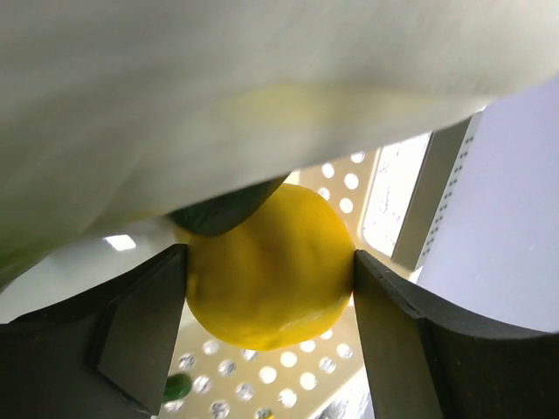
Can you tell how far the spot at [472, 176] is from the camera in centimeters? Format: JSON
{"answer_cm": 37.4}
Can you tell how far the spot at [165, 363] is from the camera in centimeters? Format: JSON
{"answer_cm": 11.8}
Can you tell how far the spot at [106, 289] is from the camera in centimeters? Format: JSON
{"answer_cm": 9.3}
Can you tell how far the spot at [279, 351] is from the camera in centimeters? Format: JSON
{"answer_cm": 19.1}
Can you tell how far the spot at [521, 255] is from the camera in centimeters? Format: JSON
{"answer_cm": 36.4}
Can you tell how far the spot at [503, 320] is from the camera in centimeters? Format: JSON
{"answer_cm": 40.7}
